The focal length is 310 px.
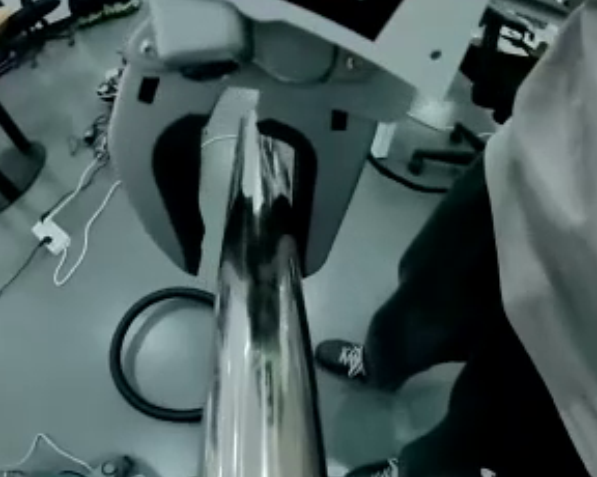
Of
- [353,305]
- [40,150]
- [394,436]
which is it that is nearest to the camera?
[394,436]

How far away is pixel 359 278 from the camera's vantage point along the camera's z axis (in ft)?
3.55

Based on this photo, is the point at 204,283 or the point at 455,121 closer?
the point at 204,283

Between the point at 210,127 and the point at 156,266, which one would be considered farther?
the point at 210,127

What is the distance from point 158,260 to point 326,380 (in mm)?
725

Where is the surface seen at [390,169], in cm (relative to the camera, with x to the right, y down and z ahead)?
(39.8, -30.9, 140.5)

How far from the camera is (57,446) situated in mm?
660

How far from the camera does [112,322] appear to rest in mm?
927

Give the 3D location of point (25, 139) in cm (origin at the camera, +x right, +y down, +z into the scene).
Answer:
(-152.0, -67.7, 147.1)

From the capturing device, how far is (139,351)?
875mm

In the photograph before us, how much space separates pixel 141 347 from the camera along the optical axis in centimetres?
88.3

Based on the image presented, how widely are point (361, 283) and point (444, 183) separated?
66.9 cm

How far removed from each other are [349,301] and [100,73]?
230.2 centimetres

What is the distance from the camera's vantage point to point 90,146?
147.7cm

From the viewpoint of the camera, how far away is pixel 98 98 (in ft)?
5.78

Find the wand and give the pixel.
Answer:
(258, 426)

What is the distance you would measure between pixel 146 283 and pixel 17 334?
566mm

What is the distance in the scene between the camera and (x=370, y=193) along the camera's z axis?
1318 mm
